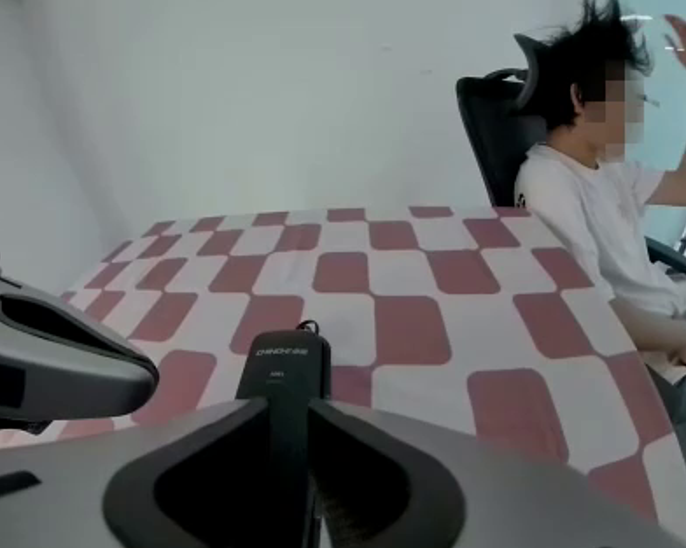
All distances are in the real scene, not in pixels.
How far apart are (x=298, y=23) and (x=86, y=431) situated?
1.07 m

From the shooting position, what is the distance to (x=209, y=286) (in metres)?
0.31

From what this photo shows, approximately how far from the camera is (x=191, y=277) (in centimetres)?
32.9

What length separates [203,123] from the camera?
81.9 centimetres

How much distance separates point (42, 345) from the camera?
0.06 m

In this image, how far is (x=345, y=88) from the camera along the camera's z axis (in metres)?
0.77

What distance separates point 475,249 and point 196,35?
1.06 m

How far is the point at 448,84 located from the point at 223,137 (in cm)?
81.7

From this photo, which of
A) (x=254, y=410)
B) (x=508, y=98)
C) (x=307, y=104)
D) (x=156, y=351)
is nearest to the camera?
(x=254, y=410)

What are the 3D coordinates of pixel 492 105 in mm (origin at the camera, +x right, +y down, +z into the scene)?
(317, -330, 467)

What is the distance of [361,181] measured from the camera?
0.96 m

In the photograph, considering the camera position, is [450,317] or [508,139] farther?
[508,139]

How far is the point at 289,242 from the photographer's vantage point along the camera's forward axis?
0.38 meters

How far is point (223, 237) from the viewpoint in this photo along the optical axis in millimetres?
417

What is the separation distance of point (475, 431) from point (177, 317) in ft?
1.01

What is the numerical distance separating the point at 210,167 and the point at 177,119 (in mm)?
234

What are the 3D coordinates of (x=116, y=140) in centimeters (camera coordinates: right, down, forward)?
(-97.4, -60.3, 81.8)

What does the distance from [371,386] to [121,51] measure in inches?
52.67

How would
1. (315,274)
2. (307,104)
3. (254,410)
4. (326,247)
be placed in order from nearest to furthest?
(254,410) < (315,274) < (326,247) < (307,104)

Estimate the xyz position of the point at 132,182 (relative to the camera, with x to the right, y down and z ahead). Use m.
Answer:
(-0.967, -0.435, 0.945)

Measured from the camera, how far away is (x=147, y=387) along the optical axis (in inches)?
3.86

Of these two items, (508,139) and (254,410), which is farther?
(508,139)

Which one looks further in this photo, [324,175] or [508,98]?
[324,175]
